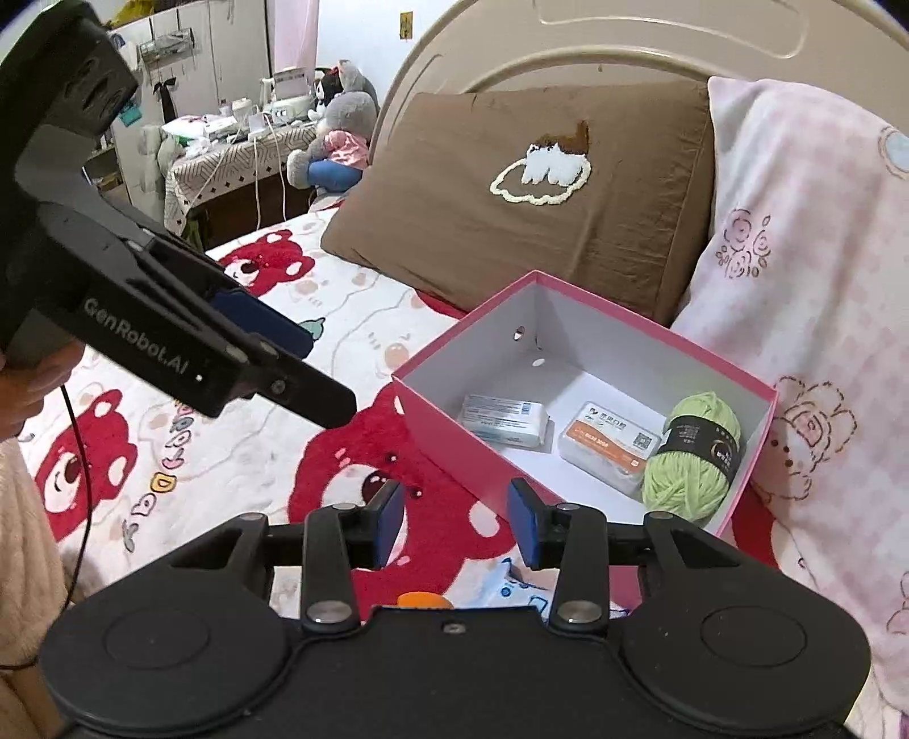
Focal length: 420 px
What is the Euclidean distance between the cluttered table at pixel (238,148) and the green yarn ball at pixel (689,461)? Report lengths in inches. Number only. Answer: 54.9
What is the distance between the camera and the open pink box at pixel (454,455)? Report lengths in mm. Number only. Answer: 359
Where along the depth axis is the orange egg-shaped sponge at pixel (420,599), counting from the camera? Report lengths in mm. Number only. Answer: 302
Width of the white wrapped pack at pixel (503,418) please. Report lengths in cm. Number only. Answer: 4.6
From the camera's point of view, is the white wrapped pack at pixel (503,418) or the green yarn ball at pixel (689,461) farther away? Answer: white wrapped pack
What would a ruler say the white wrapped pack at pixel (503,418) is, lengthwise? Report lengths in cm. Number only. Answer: 8.9
